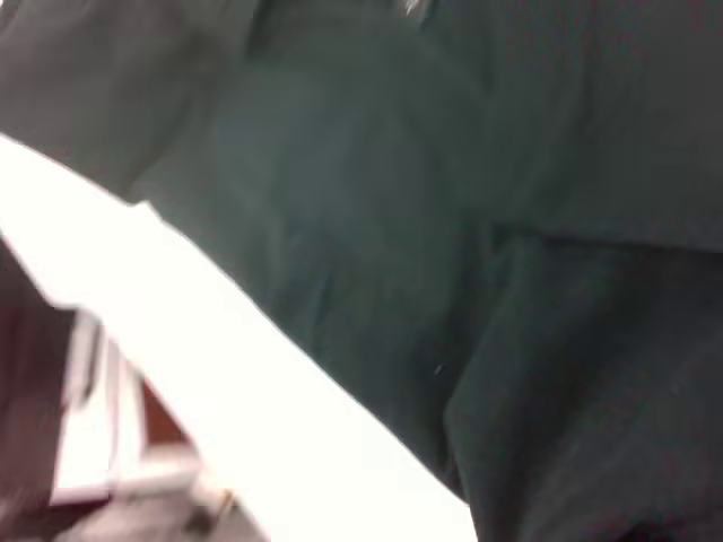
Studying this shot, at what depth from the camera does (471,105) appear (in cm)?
26.1

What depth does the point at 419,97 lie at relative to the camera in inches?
10.77
